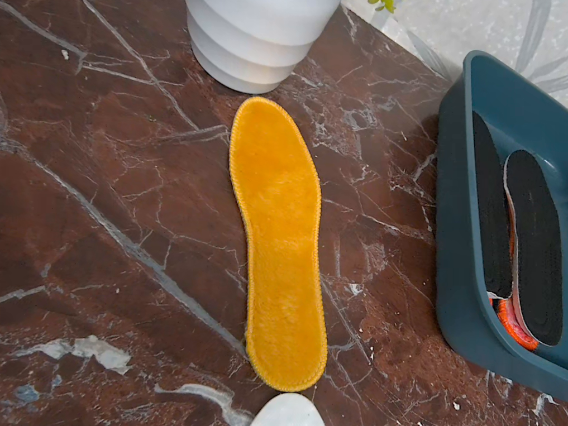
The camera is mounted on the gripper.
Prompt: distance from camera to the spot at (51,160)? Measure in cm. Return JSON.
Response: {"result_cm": 26.8}

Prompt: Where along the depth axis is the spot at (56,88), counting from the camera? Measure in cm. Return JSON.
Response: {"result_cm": 29.5}

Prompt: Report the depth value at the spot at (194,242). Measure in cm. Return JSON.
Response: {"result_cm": 27.5}

